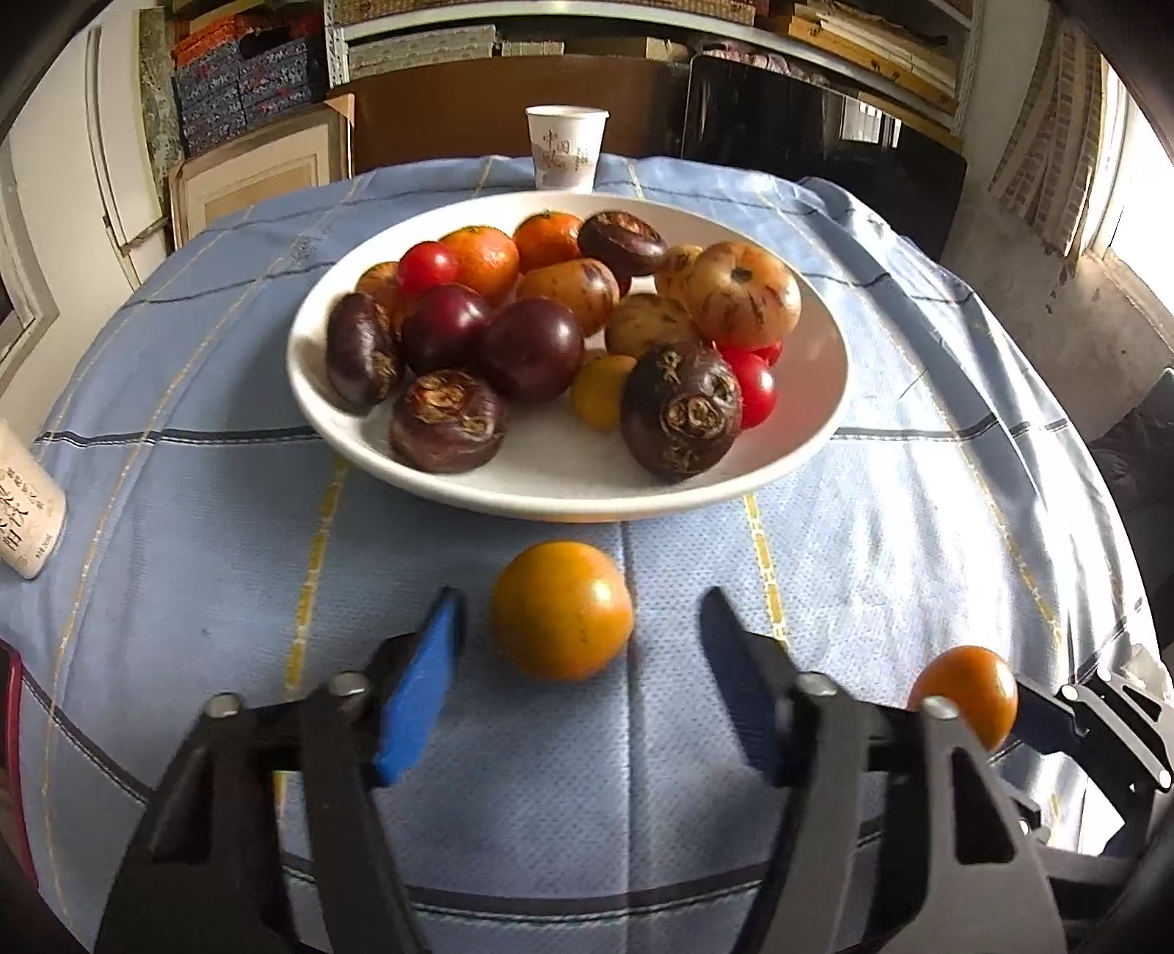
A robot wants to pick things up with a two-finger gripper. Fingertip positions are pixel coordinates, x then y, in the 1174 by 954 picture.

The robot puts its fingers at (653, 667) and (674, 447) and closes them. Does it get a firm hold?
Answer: No

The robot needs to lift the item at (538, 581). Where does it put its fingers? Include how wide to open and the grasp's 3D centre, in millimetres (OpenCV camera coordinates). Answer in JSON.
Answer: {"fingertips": [[460, 621], [662, 631]], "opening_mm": 59, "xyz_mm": [-6, 41, 124]}

